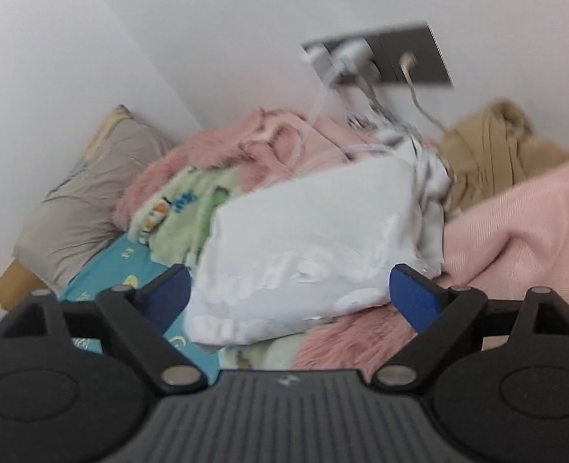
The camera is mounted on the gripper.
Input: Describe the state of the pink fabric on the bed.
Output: The pink fabric is rumpled and bunched up.
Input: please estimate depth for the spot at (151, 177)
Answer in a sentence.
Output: The depth of the spot at (151, 177) is 90.7 cm.
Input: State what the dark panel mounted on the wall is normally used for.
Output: Supplying electrical power
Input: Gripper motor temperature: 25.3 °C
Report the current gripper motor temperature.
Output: 25.3 °C
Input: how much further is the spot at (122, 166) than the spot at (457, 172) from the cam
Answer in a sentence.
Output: Taking the spot at (457, 172) as the reference, the spot at (122, 166) is farther away by 85.7 cm.
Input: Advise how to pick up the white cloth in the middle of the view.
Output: Pinch a loose edge of the cloth gently and lift slowly, keeping clear of the nearby cables.
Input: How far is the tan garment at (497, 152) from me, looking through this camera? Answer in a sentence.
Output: The z-distance from the camera to the tan garment at (497, 152) is 28.5 cm.
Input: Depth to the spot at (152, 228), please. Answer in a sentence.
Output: The spot at (152, 228) is at a depth of 84.1 cm.
